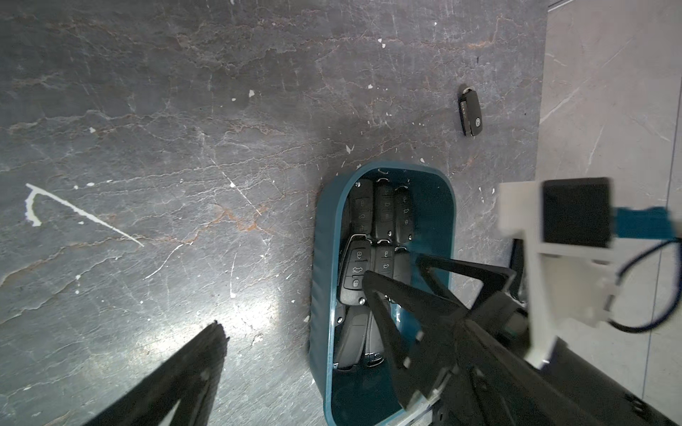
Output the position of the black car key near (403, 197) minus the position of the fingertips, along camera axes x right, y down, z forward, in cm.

7.9, -5.8, 20.1

